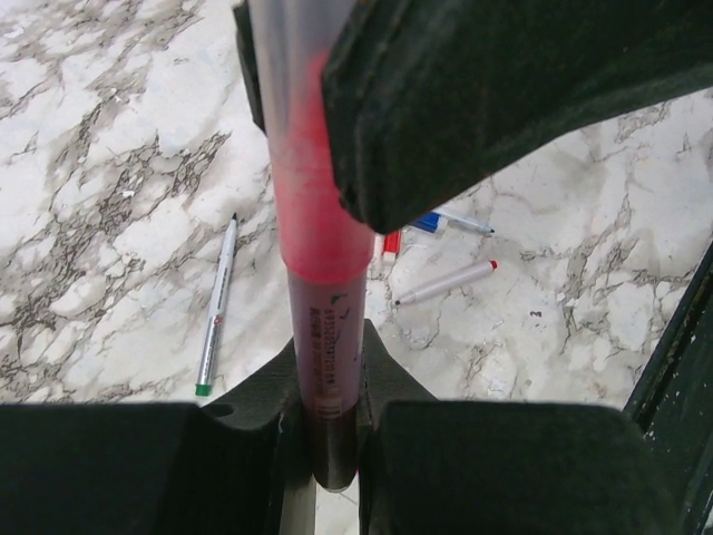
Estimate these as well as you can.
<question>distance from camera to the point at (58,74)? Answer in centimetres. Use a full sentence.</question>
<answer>The point at (58,74) is at a depth of 35.5 centimetres.</answer>
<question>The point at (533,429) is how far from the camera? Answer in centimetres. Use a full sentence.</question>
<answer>Seen from the camera, the point at (533,429) lies at a depth of 3.4 centimetres.</answer>
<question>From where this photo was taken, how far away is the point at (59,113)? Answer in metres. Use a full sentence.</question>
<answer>Along the camera's viewing axis, the point at (59,113) is 0.346 metres out.</answer>
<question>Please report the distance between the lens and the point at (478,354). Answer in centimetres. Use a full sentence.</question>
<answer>In this image, the depth of the point at (478,354) is roughly 32.7 centimetres.</answer>
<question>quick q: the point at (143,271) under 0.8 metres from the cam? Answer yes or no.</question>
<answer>yes</answer>
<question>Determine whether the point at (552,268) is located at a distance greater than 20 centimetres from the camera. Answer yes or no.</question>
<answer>yes</answer>
